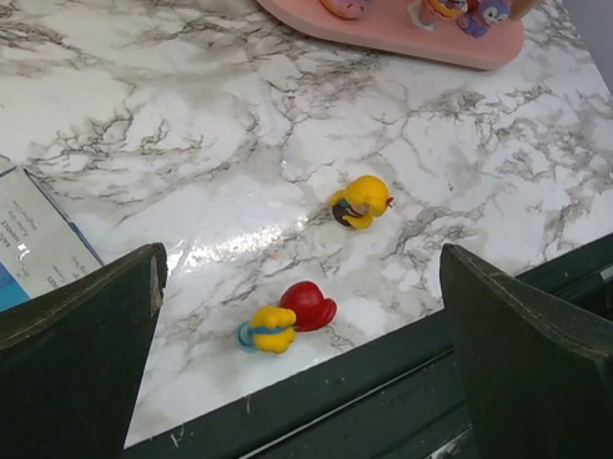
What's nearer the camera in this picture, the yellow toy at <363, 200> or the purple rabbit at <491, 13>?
the yellow toy
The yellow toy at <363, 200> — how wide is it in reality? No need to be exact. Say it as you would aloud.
three centimetres
